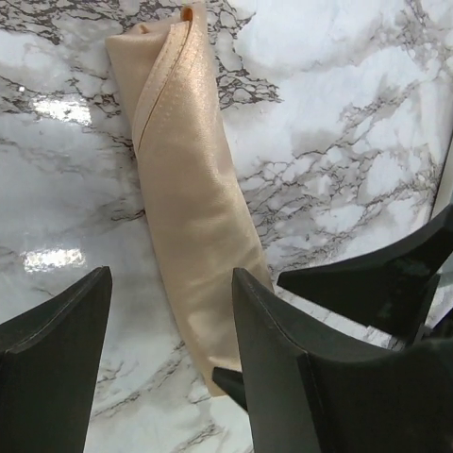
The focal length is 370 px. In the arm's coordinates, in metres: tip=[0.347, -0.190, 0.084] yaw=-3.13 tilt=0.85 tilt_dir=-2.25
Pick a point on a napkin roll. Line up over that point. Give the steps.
Napkin roll: at (204, 235)
Spot straight below the gripper: (101, 239)
Gap right in the picture ≈ 0.043 m
Gap up in the picture ≈ 0.004 m
Picture right, in the arm's axes = (cos(yaw), sin(yaw)) = (cos(-3.13), sin(-3.13)) = (-1.000, -0.012)
Picture up, in the arm's axes = (-sin(yaw), cos(yaw)) = (0.012, -1.000)
Move = gap right × picture right + gap up × picture up = 0.043 × (-1.000, -0.012) + 0.004 × (0.012, -1.000) = (-0.043, -0.005) m
Target = tip + move = (0.347, -0.190) + (-0.043, -0.005) = (0.304, -0.195) m
Distance to move = √((-0.043)² + (-0.005)²) = 0.043 m
Already lined up (within 0.02 m)? 0.043 ≥ 0.02, so no
